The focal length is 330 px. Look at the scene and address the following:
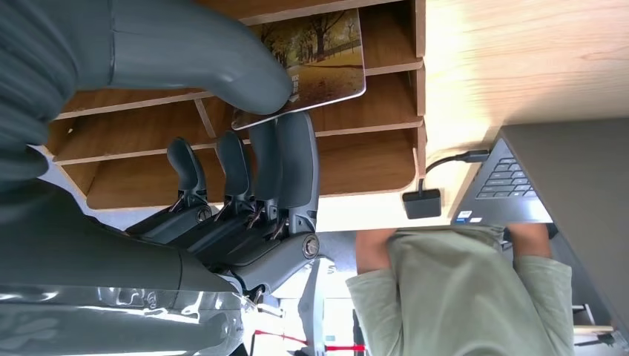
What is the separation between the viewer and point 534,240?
0.692 metres

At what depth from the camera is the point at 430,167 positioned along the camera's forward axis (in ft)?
1.196

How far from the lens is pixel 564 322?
2.100 ft

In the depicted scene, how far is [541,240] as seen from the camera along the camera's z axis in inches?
27.17
